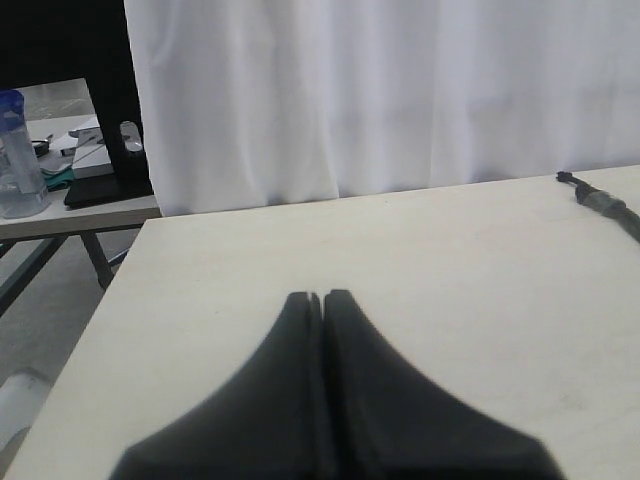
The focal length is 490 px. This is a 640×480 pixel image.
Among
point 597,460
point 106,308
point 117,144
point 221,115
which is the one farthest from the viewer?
point 117,144

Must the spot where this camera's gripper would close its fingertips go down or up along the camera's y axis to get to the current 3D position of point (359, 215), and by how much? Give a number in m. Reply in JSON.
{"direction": "up", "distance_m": 0.035}

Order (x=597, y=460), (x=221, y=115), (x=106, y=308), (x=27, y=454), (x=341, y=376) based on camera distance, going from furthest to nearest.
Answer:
1. (x=221, y=115)
2. (x=106, y=308)
3. (x=27, y=454)
4. (x=597, y=460)
5. (x=341, y=376)

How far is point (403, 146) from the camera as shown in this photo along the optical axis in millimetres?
679

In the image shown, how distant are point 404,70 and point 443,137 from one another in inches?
4.26

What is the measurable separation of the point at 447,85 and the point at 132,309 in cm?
46.5

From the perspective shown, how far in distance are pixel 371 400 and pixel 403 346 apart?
36.2cm

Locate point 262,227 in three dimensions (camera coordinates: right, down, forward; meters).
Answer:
(-0.072, 0.013, 0.641)

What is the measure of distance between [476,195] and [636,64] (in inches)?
10.54

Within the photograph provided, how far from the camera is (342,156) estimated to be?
67.9cm

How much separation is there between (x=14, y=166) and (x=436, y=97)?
696 millimetres

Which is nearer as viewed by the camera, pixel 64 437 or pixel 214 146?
pixel 64 437

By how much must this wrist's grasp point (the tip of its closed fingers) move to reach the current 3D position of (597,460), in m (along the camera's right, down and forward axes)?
(0.172, 0.119, 0.188)

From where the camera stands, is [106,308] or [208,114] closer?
[106,308]

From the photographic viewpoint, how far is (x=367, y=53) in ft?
2.038

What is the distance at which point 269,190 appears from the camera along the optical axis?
69.1 centimetres

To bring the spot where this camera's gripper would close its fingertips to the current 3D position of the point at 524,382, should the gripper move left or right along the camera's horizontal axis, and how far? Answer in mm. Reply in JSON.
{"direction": "right", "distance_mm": 152}

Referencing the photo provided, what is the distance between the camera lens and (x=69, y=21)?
764mm

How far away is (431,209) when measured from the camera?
2.116ft

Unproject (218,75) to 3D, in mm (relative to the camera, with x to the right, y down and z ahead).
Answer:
(-122, -175, 608)

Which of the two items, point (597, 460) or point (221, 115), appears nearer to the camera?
point (597, 460)

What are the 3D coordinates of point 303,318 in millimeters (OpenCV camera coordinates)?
(-3, 20, 99)

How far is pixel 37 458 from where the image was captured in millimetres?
346

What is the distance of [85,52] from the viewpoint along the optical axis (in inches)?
30.90

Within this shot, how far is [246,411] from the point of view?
66 mm

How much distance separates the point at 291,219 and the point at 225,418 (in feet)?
1.939

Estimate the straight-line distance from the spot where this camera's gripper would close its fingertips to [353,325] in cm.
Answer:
2.7
